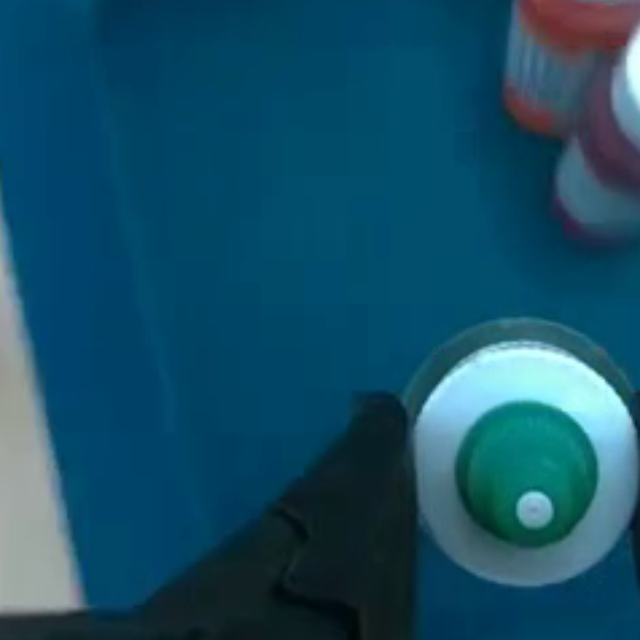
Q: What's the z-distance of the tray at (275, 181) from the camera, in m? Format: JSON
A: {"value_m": 0.276}
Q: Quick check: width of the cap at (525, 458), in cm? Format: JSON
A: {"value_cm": 1.5}
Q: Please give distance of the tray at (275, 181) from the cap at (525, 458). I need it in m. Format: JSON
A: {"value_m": 0.200}
